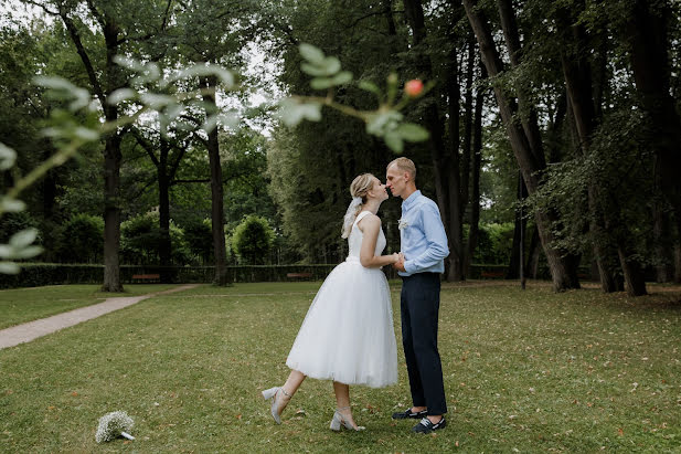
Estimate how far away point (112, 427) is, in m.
4.680
